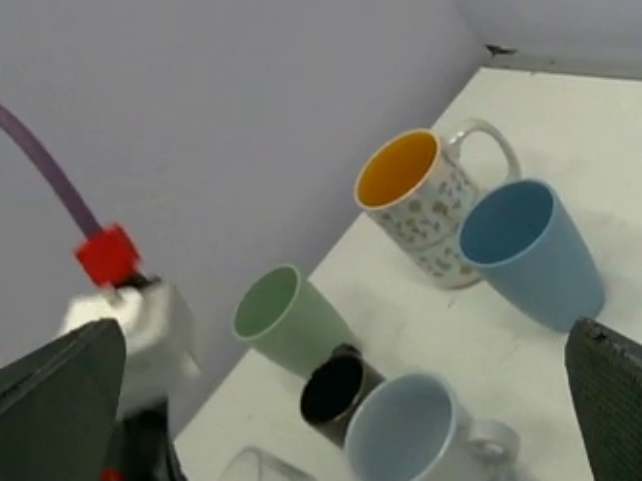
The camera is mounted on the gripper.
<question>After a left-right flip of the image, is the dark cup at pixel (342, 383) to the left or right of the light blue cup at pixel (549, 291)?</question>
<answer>Right.</answer>
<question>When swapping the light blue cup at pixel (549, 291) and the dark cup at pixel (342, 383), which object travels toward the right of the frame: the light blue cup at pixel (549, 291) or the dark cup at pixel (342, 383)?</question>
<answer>The dark cup.</answer>
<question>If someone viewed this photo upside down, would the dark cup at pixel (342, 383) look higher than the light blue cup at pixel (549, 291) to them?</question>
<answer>Yes.</answer>
